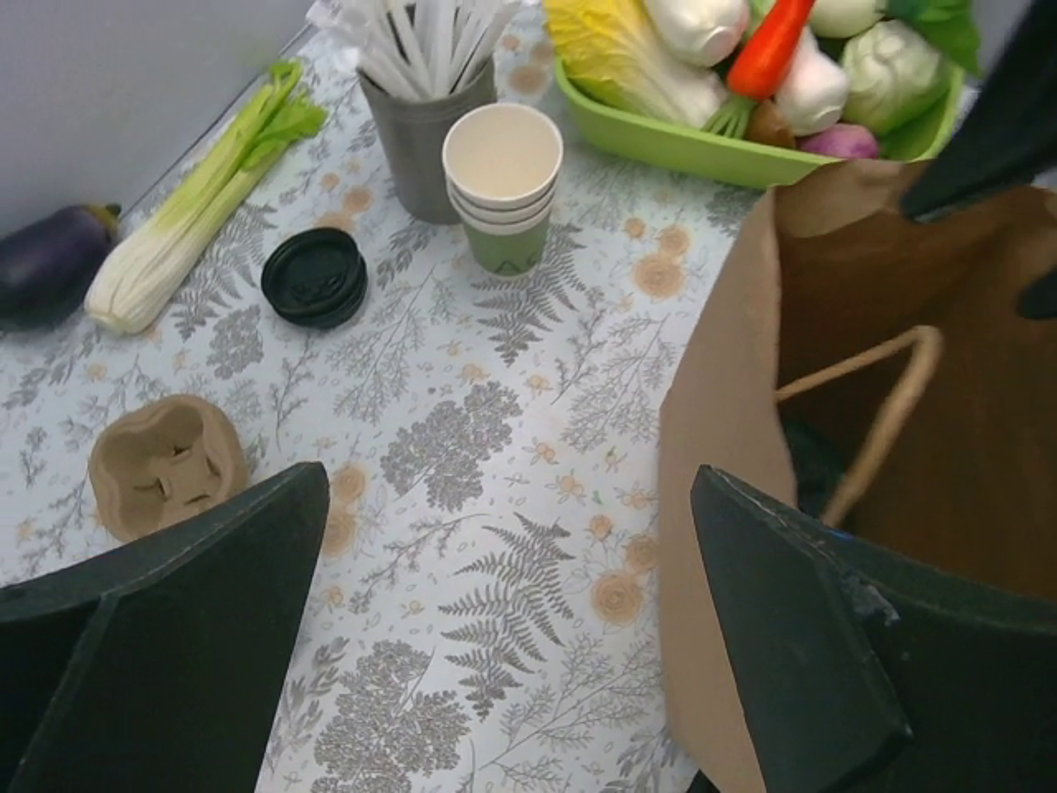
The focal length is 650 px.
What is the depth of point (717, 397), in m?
0.317
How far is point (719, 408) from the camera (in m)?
0.312
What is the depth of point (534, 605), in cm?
51.0
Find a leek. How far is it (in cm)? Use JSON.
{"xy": [144, 271], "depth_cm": 57.6}
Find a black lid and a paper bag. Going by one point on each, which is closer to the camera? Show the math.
Black lid: at (314, 280), depth ≈ 57.8 cm
Paper bag: at (846, 276), depth ≈ 32.5 cm
Depths: 32.5 < 57.8
Answer: paper bag
